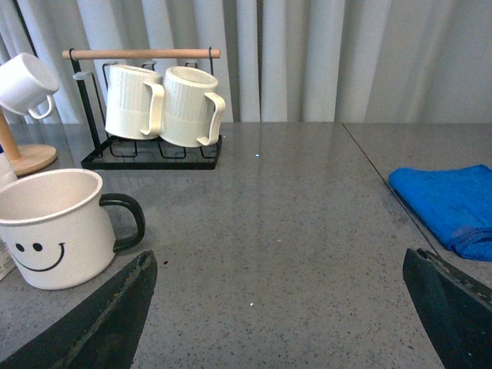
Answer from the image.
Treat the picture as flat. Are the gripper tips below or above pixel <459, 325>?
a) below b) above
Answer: b) above
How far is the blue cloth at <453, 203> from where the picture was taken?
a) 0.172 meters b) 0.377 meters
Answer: b) 0.377 meters
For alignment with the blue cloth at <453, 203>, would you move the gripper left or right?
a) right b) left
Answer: a) right
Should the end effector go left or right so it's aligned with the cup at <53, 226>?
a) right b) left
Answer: b) left
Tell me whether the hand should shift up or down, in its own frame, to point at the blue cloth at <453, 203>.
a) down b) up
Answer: a) down
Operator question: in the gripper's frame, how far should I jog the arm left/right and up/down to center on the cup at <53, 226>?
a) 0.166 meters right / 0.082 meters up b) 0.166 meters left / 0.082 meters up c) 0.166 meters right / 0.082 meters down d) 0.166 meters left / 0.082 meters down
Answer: d) 0.166 meters left / 0.082 meters down
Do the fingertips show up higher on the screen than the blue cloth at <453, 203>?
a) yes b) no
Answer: b) no
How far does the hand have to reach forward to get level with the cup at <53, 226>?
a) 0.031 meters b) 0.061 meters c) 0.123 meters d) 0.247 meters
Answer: c) 0.123 meters
